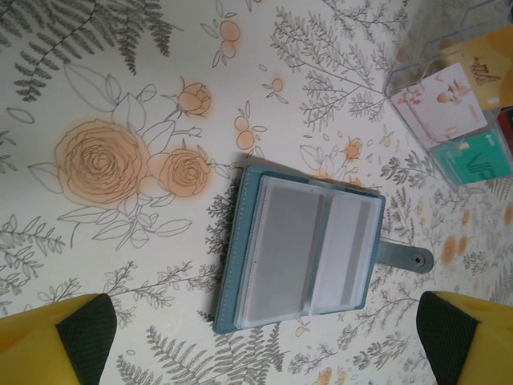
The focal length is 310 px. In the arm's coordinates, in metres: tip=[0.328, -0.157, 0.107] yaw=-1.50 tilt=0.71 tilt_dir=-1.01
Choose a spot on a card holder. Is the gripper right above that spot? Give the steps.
Card holder: at (309, 253)
Spot straight below the gripper: (159, 239)
Offset right in the image ≈ 0.101 m
Offset up in the image ≈ -0.025 m
Image right, in the arm's axes = (cos(yaw), sin(yaw)) = (cos(-1.50), sin(-1.50)) = (0.071, -0.997)
Image up, in the arm's axes = (-sin(yaw), cos(yaw)) = (0.997, 0.071)
Move = offset right × image right + offset up × image up = 0.101 × (0.071, -0.997) + (-0.025) × (0.997, 0.071) = (-0.018, -0.102) m
New position = tip + move = (0.328, -0.157) + (-0.018, -0.102) = (0.310, -0.259) m
Length of the move = √((-0.018)² + (-0.102)²) = 0.104 m
Lined up (within 0.02 m)? 0.104 ≥ 0.02, so no
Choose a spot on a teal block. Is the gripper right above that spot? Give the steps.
Teal block: at (473, 160)
Spot straight below the gripper: (159, 239)
Offset right in the image ≈ 0.322 m
Offset up in the image ≈ 0.032 m
Image right, in the arm's axes = (cos(yaw), sin(yaw)) = (cos(-1.50), sin(-1.50)) = (0.071, -0.997)
Image up, in the arm's axes = (-sin(yaw), cos(yaw)) = (0.997, 0.071)
Move = offset right × image right + offset up × image up = 0.322 × (0.071, -0.997) + 0.032 × (0.997, 0.071) = (0.055, -0.319) m
New position = tip + move = (0.328, -0.157) + (0.055, -0.319) = (0.383, -0.476) m
Length of the move = √(0.055² + (-0.319)²) = 0.324 m
Lined up (within 0.02 m)? 0.324 ≥ 0.02, so no
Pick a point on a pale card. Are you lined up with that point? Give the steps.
Pale card: at (445, 100)
Spot straight below the gripper: (159, 239)
Offset right in the image ≈ 0.240 m
Offset up in the image ≈ 0.086 m
Image right, in the arm's axes = (cos(yaw), sin(yaw)) = (cos(-1.50), sin(-1.50)) = (0.071, -0.997)
Image up, in the arm's axes = (-sin(yaw), cos(yaw)) = (0.997, 0.071)
Move = offset right × image right + offset up × image up = 0.240 × (0.071, -0.997) + 0.086 × (0.997, 0.071) = (0.103, -0.233) m
New position = tip + move = (0.328, -0.157) + (0.103, -0.233) = (0.431, -0.390) m
Length of the move = √(0.103² + (-0.233)²) = 0.255 m
Lined up (within 0.02 m)? 0.255 ≥ 0.02, so no
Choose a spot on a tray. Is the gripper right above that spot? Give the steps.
Tray: at (401, 78)
Spot straight below the gripper: (159, 239)
Offset right in the image ≈ 0.210 m
Offset up in the image ≈ 0.106 m
Image right, in the arm's axes = (cos(yaw), sin(yaw)) = (cos(-1.50), sin(-1.50)) = (0.071, -0.997)
Image up, in the arm's axes = (-sin(yaw), cos(yaw)) = (0.997, 0.071)
Move = offset right × image right + offset up × image up = 0.210 × (0.071, -0.997) + 0.106 × (0.997, 0.071) = (0.121, -0.202) m
New position = tip + move = (0.328, -0.157) + (0.121, -0.202) = (0.449, -0.359) m
Length of the move = √(0.121² + (-0.202)²) = 0.235 m
Lined up (within 0.02 m)? 0.235 ≥ 0.02, so no
